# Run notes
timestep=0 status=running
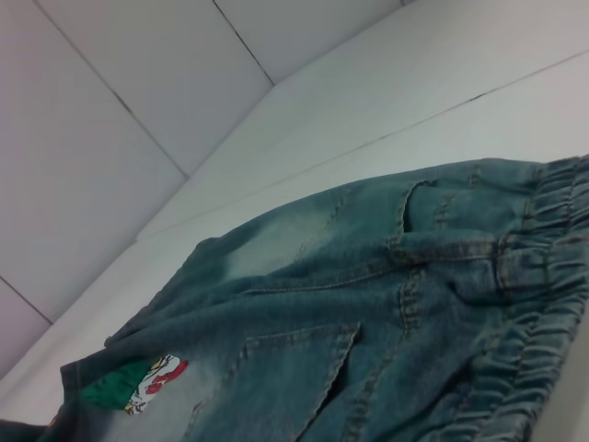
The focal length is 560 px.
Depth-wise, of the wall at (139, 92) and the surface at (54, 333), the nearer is the surface at (54, 333).
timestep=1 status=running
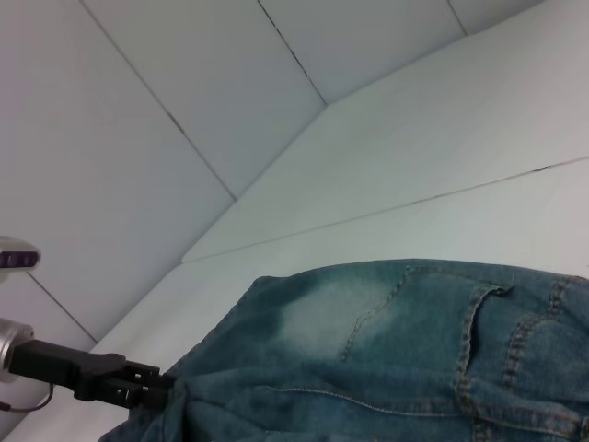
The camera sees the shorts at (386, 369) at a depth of 12.5 in.
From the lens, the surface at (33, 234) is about 35.8 in away.
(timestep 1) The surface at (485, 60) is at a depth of 35.7 in.
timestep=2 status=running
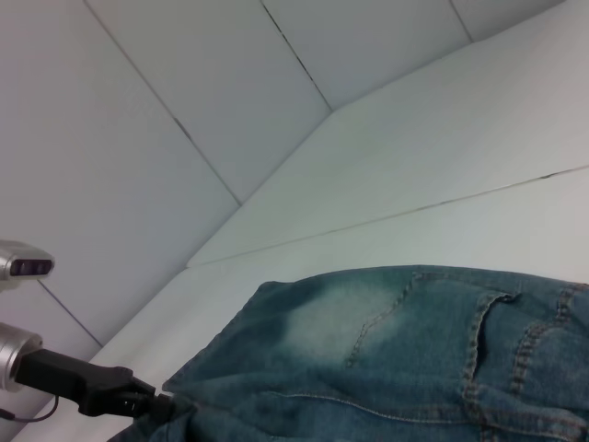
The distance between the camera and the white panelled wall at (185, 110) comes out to 43.4 in.
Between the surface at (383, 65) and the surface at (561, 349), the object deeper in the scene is the surface at (383, 65).
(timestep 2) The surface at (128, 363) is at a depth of 31.8 in.
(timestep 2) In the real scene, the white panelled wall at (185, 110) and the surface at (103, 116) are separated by 6.6 in, point to point.
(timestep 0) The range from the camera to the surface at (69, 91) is 39.9 in.
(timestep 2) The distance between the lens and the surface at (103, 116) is 39.1 in.
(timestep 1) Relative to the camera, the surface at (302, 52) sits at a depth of 50.7 in.
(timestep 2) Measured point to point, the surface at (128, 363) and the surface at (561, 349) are 26.0 in apart.
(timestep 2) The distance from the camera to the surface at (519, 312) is 13.3 in.
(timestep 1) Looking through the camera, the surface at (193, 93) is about 44.1 in away.
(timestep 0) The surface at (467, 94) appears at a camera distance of 22.3 in.
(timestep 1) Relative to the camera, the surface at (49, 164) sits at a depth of 36.7 in.
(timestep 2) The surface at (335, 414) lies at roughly 13.8 in from the camera.
